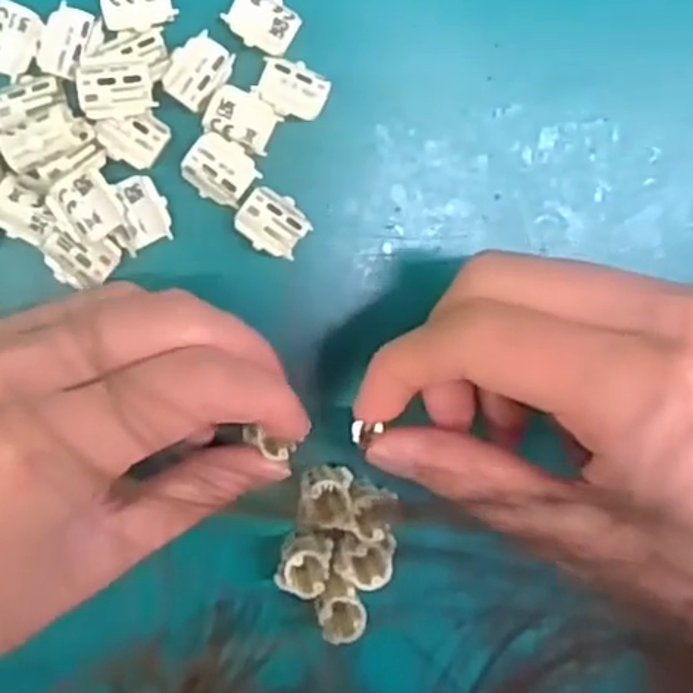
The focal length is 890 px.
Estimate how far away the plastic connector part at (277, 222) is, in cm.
28.2
